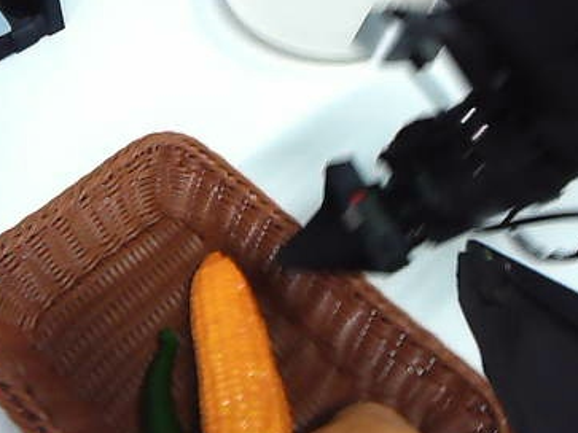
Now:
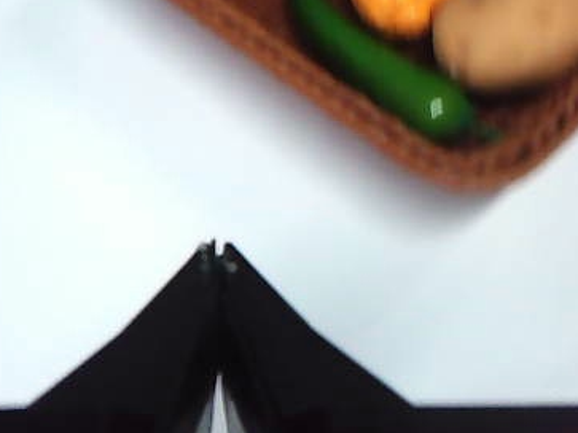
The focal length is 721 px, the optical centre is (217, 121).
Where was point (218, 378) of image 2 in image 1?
on the gripper
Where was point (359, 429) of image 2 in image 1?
on the gripper
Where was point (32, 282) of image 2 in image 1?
out of view
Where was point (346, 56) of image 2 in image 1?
out of view
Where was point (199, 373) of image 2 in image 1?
on the gripper
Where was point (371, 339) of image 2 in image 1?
out of view
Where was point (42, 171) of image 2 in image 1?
out of view
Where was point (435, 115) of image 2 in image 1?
out of view
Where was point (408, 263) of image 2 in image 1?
out of view
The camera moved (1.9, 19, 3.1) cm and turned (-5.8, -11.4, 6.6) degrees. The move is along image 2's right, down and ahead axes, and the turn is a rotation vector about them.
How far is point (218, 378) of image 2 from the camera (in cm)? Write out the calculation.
Match in image 1: it moves with the camera, so can't triangulate
Depth ≈ 11.9 cm
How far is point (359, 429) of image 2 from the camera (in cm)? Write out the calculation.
Match in image 1: it moves with the camera, so can't triangulate
Depth ≈ 5.5 cm
